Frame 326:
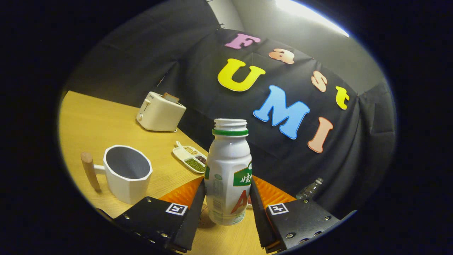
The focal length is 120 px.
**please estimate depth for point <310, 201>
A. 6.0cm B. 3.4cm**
A.

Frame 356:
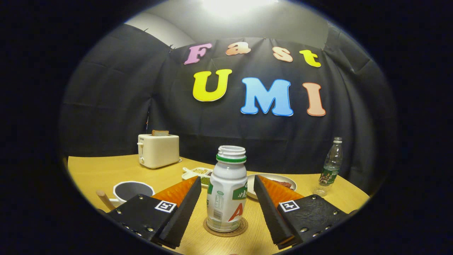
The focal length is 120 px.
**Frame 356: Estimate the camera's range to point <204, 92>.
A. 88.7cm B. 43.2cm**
A.

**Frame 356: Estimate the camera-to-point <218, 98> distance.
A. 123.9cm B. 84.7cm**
B.

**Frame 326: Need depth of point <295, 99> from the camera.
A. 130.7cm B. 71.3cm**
B.

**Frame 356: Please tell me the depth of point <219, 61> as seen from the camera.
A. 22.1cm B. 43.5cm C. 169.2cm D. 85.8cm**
D.

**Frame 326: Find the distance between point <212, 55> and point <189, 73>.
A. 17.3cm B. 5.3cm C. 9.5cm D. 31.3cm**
D.

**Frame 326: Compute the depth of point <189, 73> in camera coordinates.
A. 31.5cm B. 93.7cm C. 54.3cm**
B.

